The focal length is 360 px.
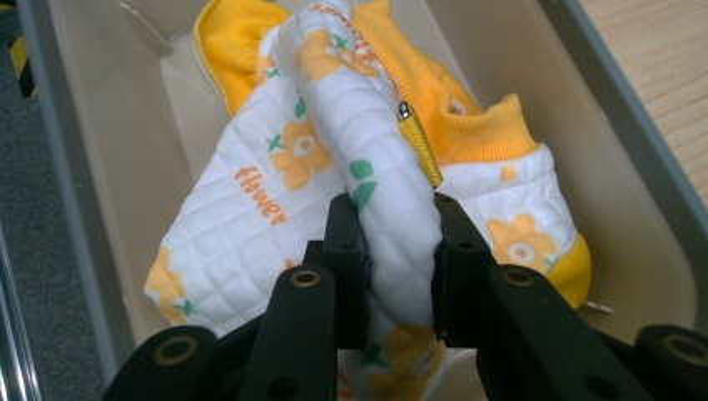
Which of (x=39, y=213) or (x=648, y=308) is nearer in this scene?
(x=648, y=308)

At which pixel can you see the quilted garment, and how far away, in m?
[349, 167], 0.084 m

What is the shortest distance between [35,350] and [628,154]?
3.683ft

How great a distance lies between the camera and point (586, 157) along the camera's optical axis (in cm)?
14.5

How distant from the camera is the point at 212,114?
0.22 metres

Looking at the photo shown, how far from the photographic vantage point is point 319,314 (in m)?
0.06

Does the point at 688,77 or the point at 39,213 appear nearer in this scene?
the point at 688,77

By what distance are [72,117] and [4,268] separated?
1012 millimetres

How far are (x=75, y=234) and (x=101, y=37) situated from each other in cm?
11.2

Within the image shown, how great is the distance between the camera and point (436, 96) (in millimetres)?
136

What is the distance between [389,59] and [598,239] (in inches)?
4.63

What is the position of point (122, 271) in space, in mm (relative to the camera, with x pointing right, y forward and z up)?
(-85, 131, -26)

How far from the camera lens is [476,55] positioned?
197 mm

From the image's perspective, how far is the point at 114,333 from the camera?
0.12 metres

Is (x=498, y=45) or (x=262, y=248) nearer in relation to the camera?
(x=262, y=248)

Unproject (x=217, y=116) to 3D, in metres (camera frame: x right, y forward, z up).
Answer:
(-0.084, 0.223, 0.052)

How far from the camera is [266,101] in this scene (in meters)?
0.14

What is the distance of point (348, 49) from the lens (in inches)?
4.62
